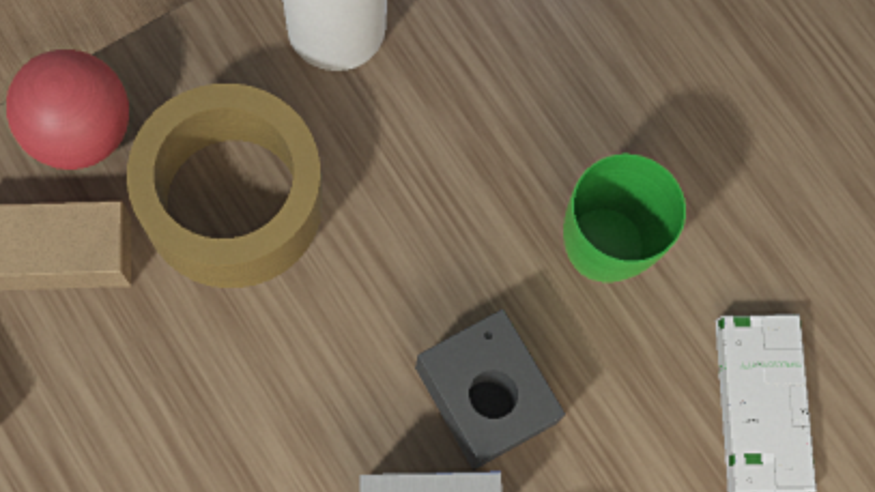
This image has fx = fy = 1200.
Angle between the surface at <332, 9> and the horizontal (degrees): 89
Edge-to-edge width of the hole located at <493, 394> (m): 0.027
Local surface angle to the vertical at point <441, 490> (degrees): 90
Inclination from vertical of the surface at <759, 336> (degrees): 90
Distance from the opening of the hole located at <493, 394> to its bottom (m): 0.033
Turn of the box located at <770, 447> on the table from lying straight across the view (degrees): 89
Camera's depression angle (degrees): 72
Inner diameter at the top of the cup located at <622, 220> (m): 0.058
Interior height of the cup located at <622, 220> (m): 0.065
